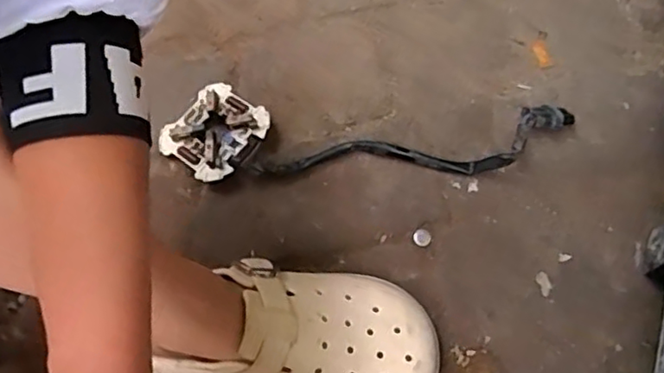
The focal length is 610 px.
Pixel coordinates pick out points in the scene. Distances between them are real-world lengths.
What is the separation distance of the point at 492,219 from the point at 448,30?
202 millimetres

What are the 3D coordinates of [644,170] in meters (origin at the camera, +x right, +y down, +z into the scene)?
(0.287, -0.015, 0.559)

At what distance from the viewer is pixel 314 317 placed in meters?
0.461

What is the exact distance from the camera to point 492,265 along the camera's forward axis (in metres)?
0.537

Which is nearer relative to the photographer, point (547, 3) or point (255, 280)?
point (255, 280)

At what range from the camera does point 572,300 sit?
519 millimetres

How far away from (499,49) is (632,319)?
28.0cm

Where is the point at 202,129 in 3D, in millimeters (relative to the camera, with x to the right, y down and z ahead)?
(-121, -54, 569)

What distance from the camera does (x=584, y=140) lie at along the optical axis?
1.875 ft

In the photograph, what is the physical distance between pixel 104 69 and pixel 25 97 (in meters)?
0.034

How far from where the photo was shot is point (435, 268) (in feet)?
1.767

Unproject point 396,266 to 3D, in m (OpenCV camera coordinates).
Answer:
(0.057, 0.070, 0.536)

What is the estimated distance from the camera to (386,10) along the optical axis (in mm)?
629

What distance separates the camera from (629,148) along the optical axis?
0.566 m

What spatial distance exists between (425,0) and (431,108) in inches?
4.83

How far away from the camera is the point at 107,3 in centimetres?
25.4

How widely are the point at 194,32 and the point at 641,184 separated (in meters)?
0.460

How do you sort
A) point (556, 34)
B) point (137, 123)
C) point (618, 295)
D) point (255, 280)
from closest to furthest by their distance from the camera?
point (137, 123) → point (255, 280) → point (618, 295) → point (556, 34)

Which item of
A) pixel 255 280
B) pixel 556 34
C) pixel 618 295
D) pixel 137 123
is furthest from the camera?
pixel 556 34

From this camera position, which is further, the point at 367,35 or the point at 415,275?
the point at 367,35

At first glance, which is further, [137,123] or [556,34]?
[556,34]

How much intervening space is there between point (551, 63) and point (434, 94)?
0.119 meters

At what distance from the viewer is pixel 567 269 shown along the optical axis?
530 millimetres
